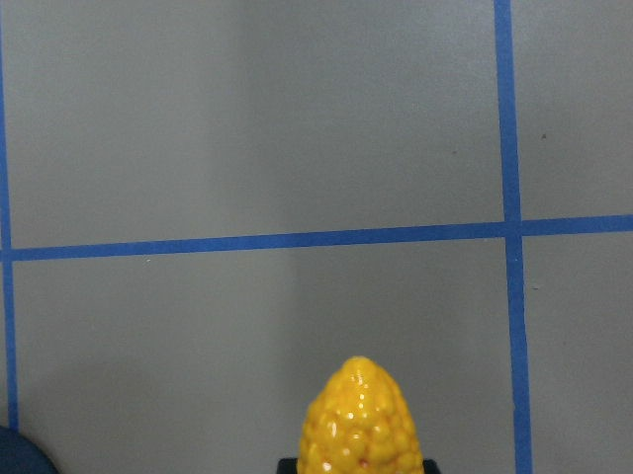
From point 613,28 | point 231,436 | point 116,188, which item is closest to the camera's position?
point 613,28

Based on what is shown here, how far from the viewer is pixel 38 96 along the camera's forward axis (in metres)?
0.372

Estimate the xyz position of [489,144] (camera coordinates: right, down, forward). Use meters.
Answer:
(0.111, -0.059, 0.294)

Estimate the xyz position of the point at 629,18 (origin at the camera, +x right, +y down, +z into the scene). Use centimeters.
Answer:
(19.0, -13.2, 27.5)

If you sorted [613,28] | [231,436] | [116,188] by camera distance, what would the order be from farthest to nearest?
[116,188], [231,436], [613,28]

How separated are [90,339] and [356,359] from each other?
28.3cm

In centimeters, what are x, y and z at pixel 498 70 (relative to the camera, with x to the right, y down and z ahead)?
(11.7, -10.6, 29.2)

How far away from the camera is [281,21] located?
32.5cm

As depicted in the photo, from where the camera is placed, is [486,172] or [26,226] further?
[26,226]

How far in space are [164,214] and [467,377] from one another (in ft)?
0.803

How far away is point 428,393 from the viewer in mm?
302

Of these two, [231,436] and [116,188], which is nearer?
[231,436]

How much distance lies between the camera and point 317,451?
0.136 metres

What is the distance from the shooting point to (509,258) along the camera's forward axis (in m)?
0.291

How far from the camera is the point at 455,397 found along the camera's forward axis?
0.298 meters

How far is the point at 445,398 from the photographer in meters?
0.300

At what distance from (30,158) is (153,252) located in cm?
13.7

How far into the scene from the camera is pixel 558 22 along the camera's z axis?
284mm

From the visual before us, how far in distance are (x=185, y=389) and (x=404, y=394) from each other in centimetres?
16.2

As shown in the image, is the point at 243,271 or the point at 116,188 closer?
the point at 243,271

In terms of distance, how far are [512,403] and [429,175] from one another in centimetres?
15.6

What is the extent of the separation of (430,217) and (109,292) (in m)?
0.251

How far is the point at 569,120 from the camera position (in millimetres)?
283
